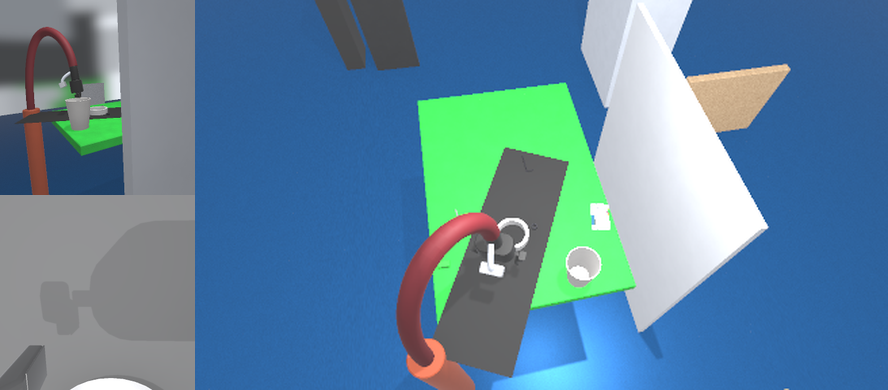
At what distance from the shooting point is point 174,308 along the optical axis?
0.458ft

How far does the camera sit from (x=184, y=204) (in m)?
0.12

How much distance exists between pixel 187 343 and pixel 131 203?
93mm

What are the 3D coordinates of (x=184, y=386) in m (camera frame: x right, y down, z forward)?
(0.060, 0.065, 0.157)

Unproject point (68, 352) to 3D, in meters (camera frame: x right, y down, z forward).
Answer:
(-0.019, 0.040, 0.156)

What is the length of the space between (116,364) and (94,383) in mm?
20

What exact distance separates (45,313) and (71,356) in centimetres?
3.4

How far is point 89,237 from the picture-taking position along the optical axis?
13.1cm

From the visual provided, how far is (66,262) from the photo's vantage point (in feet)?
0.45

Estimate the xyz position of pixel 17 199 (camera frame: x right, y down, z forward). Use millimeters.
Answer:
(-44, -51, 128)

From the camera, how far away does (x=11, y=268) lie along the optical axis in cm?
14.1

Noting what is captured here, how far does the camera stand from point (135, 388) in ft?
0.50

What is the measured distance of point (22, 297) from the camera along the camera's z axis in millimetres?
146

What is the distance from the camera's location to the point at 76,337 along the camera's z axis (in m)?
0.15

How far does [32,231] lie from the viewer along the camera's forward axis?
0.435 ft
